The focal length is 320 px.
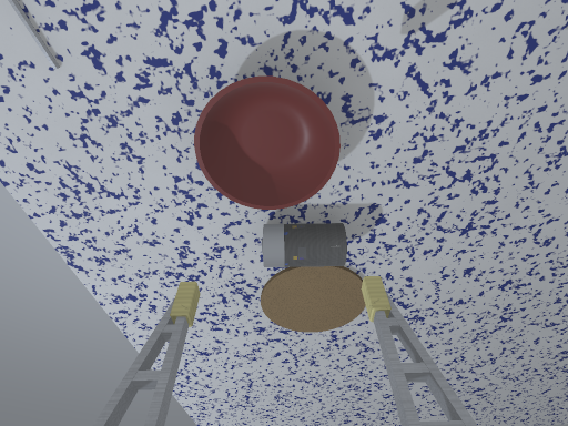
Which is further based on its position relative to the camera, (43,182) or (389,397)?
(389,397)

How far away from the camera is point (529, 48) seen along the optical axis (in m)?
0.18

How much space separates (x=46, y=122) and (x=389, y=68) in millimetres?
213

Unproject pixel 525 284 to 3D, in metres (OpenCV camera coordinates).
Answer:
(0.229, 0.068, 0.305)

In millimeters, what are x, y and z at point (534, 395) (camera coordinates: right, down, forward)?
(353, 258, 453)

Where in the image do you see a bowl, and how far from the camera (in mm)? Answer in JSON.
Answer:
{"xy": [266, 142], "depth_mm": 208}

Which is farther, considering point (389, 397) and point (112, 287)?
point (389, 397)

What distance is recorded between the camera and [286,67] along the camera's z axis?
18.4cm

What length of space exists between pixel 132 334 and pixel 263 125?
281 millimetres

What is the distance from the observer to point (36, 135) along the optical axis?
20.8cm

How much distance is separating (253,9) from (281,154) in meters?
0.08

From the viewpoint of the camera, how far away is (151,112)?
7.85 inches

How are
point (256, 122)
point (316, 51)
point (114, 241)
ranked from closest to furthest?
1. point (316, 51)
2. point (256, 122)
3. point (114, 241)

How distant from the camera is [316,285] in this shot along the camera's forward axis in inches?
11.65

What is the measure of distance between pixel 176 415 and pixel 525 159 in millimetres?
2293

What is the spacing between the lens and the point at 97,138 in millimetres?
209

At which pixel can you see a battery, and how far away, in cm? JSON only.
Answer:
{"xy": [304, 245], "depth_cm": 23.1}

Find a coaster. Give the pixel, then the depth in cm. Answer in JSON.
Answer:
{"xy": [313, 297], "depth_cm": 30.7}

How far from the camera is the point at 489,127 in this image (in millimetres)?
208

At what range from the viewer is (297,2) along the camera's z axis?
6.50 inches
